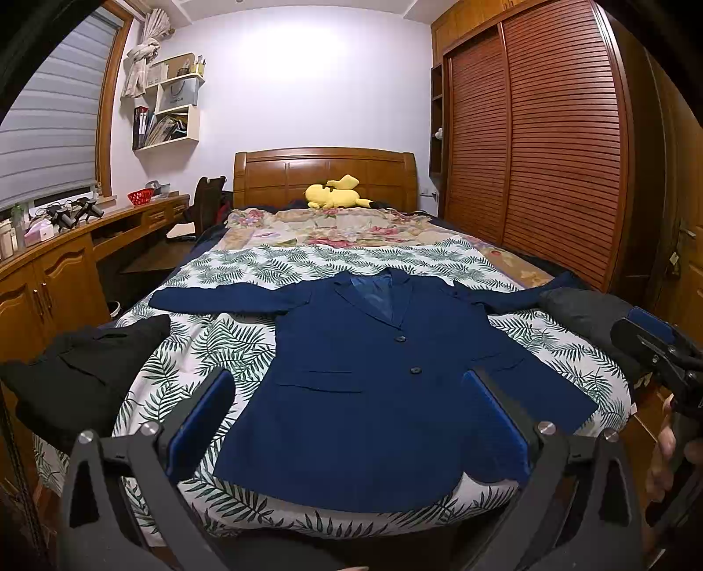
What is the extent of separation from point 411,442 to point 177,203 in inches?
84.06

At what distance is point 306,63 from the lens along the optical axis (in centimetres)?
160.0

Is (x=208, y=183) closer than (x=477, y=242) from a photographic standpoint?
No

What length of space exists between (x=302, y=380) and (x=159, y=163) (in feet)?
7.79

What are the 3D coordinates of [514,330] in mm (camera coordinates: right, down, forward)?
(388, 89, 546)

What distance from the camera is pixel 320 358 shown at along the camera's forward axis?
0.45 metres

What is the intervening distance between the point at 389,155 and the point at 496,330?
191.3 centimetres

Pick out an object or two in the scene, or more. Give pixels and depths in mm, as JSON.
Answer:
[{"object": "wooden headboard", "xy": [325, 174], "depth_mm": 1931}, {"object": "bed", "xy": [219, 351], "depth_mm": 458}]

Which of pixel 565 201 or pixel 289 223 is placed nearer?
pixel 565 201

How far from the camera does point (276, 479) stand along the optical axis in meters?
0.23

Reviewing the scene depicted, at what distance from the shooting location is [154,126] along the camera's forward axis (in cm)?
138.9

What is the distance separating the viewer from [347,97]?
1788 mm

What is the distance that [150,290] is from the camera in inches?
45.25

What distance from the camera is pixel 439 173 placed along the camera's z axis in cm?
200.9

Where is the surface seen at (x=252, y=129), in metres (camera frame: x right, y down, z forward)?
(-0.774, -1.302, 1.771)

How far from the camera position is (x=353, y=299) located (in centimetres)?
68.6

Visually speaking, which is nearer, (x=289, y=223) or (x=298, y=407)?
(x=298, y=407)

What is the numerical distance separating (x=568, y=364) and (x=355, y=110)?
2219mm
